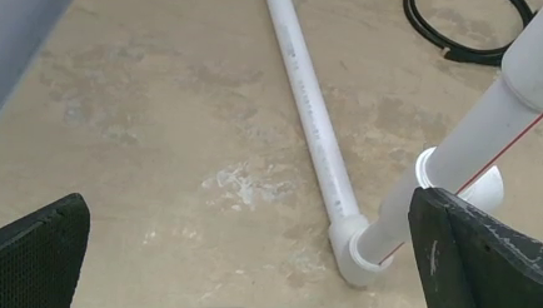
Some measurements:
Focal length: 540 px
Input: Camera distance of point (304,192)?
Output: Maybe 18.2 inches.
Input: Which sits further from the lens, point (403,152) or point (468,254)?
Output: Farther: point (403,152)
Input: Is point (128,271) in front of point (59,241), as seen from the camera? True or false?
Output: false
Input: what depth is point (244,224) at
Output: Point (244,224) sits about 17.4 inches away.
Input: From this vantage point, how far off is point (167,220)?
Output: I'd say 17.2 inches.
